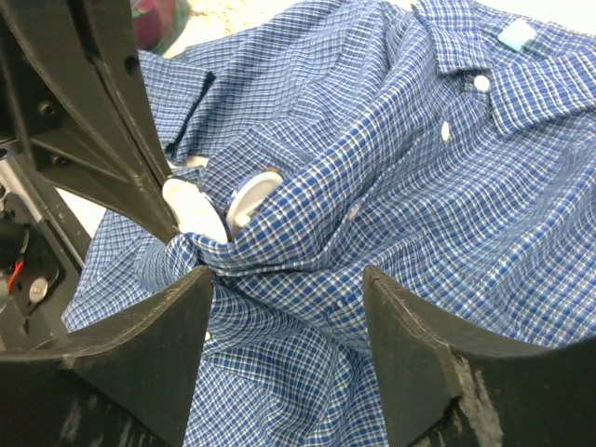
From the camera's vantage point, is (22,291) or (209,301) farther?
(22,291)

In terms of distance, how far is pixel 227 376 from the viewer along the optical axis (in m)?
0.30

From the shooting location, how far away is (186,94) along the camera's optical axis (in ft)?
1.31

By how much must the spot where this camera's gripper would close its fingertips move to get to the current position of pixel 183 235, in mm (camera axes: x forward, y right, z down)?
(16, -46, -15)

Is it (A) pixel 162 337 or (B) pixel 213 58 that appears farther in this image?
(B) pixel 213 58

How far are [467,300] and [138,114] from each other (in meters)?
0.21

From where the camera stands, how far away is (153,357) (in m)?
0.09

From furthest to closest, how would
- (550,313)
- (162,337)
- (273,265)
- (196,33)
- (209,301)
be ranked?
(196,33), (550,313), (273,265), (209,301), (162,337)

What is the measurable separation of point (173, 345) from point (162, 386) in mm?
11

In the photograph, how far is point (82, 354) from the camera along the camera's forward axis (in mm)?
63

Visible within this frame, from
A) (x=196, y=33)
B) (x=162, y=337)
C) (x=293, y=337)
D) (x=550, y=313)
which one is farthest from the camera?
(x=196, y=33)

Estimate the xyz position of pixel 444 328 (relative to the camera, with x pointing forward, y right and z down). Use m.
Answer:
(0.082, 0.033, 0.023)

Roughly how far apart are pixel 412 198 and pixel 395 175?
2.4cm

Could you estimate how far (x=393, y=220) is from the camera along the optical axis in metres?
0.24

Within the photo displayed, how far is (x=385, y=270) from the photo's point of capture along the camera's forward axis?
0.728ft

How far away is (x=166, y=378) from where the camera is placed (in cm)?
9.7

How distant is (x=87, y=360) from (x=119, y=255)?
357mm

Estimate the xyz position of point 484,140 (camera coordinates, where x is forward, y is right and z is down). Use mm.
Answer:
(278, 141, -65)

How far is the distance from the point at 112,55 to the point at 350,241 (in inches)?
5.85

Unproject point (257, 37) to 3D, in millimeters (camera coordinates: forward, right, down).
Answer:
(386, -46, -199)

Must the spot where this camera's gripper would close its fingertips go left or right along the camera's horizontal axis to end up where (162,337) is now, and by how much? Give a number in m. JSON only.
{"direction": "left", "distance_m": 0.030}

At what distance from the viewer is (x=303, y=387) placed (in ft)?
0.84

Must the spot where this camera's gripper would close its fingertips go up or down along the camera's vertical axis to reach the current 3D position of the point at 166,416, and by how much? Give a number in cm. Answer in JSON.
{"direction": "down", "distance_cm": 3.1}

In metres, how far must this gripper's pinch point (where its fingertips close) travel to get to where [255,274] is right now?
0.03

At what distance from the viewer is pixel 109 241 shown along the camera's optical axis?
0.40 metres

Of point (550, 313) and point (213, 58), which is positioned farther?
point (213, 58)

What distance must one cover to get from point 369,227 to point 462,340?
15.8cm
